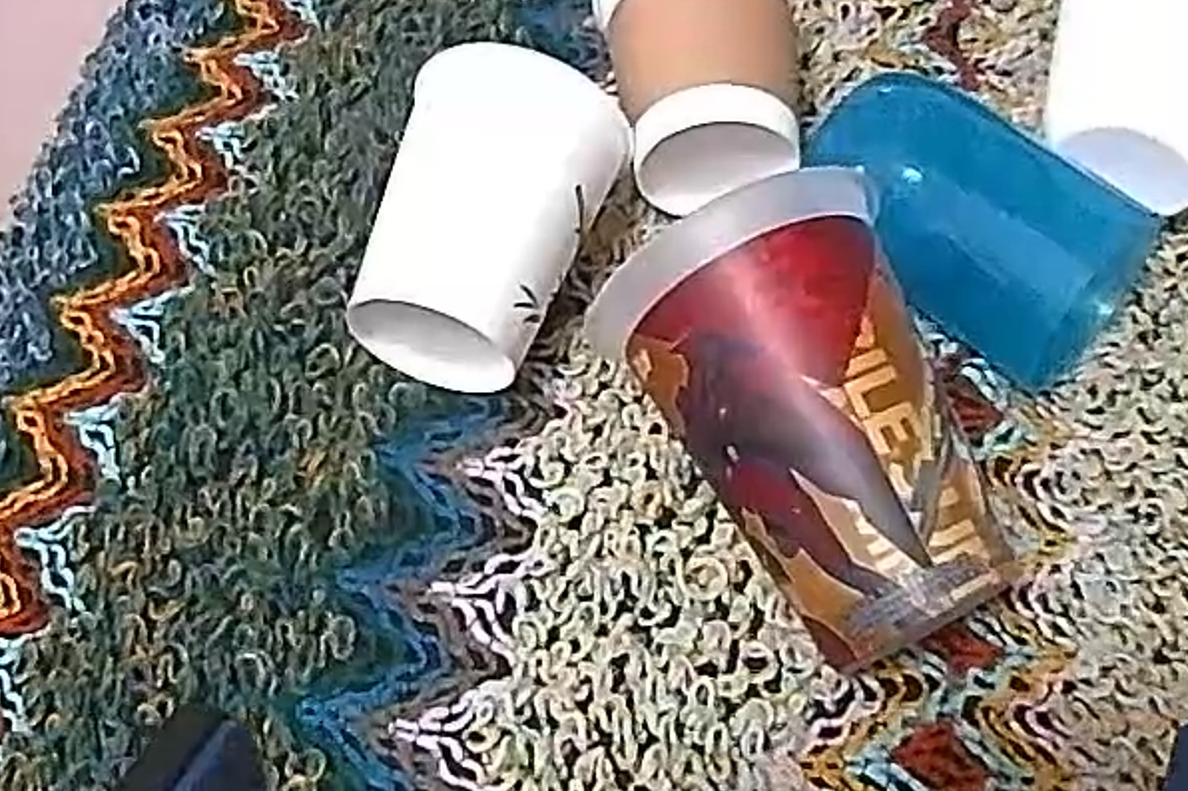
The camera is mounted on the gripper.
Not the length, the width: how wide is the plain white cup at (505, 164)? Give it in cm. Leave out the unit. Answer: 5.7
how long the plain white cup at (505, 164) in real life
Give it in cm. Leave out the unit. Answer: 10.0
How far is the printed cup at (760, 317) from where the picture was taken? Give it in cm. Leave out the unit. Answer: 29.6
